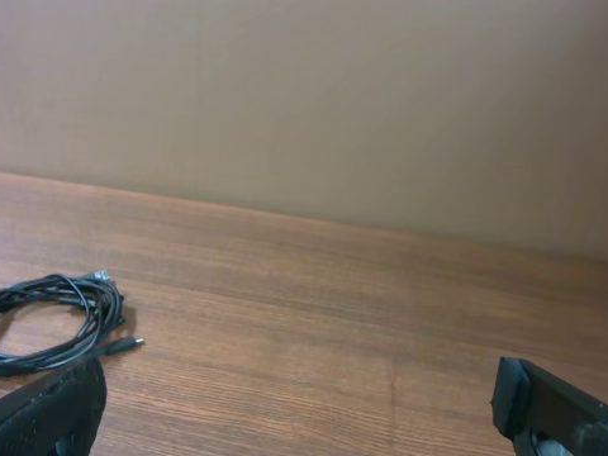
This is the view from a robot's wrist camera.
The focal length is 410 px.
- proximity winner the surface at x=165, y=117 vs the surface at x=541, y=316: the surface at x=541, y=316
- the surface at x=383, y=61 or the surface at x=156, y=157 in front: the surface at x=383, y=61
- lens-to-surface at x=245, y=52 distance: 558 millimeters
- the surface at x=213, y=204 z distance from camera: 641 millimeters
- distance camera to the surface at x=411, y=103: 563 millimeters
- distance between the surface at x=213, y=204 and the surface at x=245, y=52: 227 millimeters
